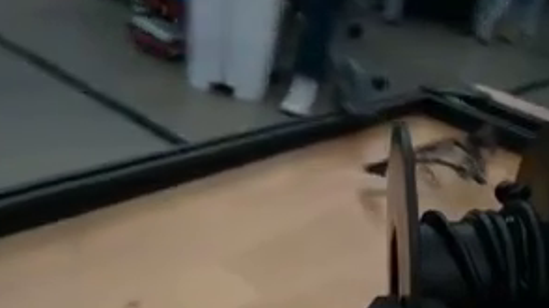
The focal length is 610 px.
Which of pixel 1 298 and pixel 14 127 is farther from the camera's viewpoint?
pixel 14 127

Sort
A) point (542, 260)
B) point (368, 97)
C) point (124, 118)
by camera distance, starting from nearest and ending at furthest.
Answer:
1. point (542, 260)
2. point (368, 97)
3. point (124, 118)

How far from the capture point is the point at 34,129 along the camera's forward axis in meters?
2.323

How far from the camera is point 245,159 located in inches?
18.78

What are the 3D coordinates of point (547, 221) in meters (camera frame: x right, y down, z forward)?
(0.063, 0.015, 0.131)

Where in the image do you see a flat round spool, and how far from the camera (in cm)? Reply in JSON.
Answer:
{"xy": [534, 264], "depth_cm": 12.8}

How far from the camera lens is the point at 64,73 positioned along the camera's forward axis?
288.1 centimetres

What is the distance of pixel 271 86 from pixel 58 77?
93.9 cm

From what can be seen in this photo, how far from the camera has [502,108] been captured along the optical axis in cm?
62.8

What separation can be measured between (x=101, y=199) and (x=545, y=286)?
0.319m

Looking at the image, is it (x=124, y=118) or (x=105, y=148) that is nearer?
(x=105, y=148)

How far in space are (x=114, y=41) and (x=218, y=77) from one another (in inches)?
31.79

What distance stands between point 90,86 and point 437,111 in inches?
93.01

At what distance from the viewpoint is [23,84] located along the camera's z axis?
2.700 m

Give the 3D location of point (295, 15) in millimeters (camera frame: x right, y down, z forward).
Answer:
(117, -668, 3060)

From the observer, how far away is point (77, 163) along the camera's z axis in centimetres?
212.3

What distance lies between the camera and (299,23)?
307.5 centimetres

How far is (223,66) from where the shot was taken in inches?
113.11
